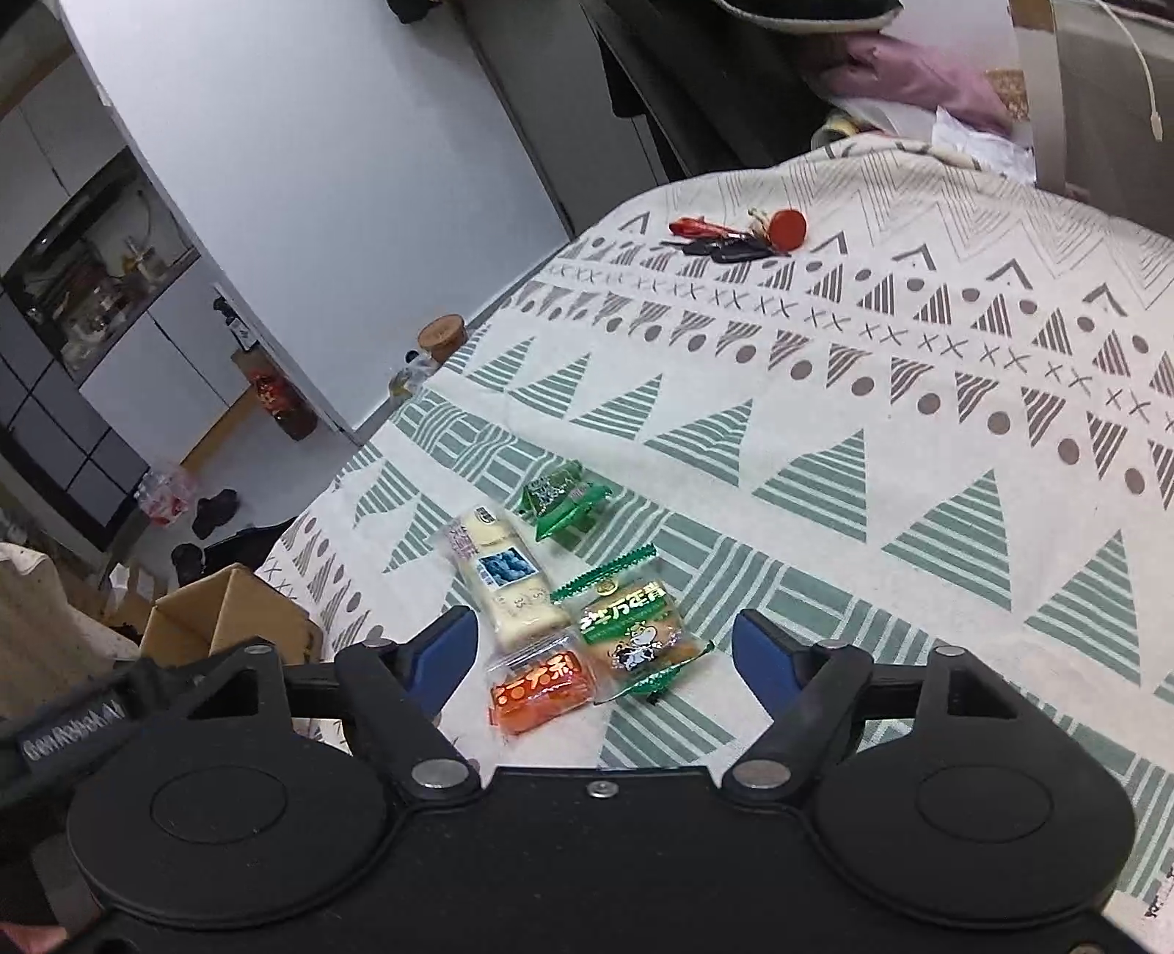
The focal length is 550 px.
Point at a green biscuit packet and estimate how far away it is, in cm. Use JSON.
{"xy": [556, 501], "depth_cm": 33.6}
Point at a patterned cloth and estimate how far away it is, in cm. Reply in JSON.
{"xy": [899, 435], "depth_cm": 28.2}
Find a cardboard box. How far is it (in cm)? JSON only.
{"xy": [230, 607], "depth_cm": 30.5}
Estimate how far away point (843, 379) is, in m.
0.33
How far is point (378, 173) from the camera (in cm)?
119.7
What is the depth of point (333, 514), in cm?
47.4
